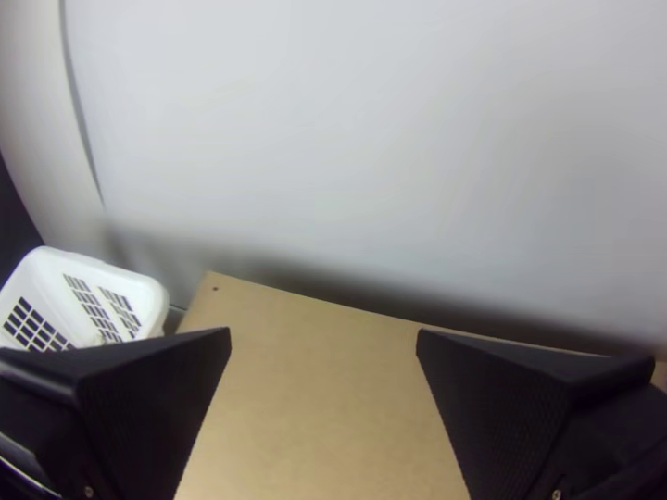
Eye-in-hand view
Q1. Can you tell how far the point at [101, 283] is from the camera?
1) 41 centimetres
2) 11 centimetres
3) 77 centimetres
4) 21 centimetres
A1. 1

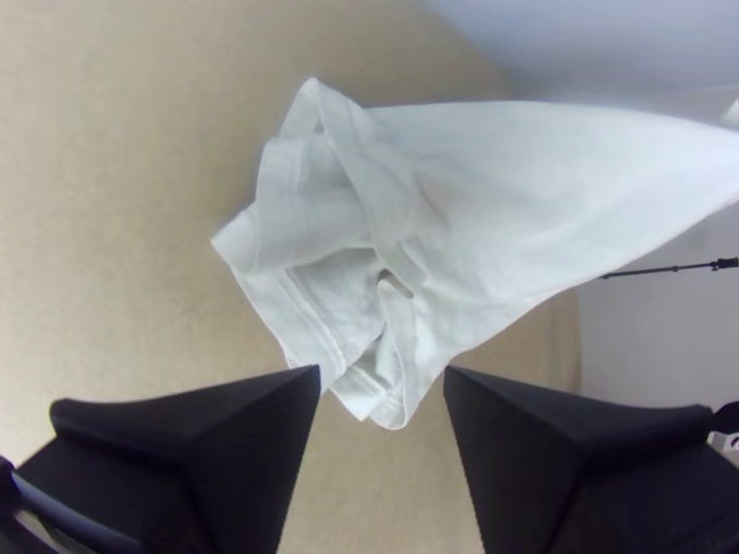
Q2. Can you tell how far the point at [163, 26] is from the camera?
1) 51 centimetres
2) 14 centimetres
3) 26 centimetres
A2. 2

